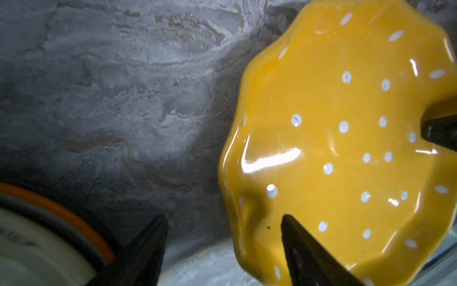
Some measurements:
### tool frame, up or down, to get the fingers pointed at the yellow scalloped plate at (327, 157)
up

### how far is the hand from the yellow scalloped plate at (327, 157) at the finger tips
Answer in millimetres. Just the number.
85

